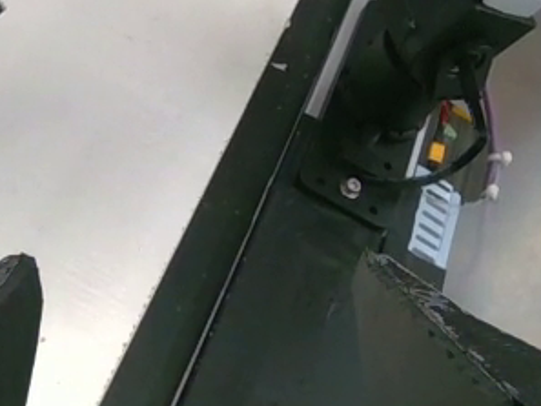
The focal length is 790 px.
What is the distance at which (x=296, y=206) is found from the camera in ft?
1.66

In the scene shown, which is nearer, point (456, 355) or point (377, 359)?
point (456, 355)

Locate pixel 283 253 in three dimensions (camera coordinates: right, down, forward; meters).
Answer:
(0.007, 0.031, 0.484)

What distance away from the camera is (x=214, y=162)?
0.50 metres

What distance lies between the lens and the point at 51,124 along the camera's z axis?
460 millimetres

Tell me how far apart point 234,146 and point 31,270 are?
14.87 inches

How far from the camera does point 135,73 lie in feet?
1.65

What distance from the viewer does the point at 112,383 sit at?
15.96 inches

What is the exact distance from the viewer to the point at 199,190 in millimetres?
482

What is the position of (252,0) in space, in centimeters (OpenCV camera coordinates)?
(-1.4, -14.8, 57.4)

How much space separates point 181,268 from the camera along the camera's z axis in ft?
1.49

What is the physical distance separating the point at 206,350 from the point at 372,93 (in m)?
0.21

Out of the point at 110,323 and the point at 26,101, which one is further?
the point at 26,101

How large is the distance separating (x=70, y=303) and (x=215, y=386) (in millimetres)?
90

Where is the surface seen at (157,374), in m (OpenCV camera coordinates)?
(-0.061, 0.091, 0.419)

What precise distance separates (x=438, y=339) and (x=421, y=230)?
0.44 meters

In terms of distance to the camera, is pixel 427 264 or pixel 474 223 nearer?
pixel 427 264

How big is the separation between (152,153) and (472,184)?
0.24 meters

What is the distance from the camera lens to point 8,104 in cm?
45.4

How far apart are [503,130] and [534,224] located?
8.1 cm

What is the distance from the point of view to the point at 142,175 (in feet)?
1.54

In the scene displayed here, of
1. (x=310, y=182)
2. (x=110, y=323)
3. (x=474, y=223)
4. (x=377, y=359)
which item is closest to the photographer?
(x=377, y=359)

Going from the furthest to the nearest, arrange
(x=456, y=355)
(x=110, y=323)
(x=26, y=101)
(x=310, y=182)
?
1. (x=310, y=182)
2. (x=26, y=101)
3. (x=110, y=323)
4. (x=456, y=355)
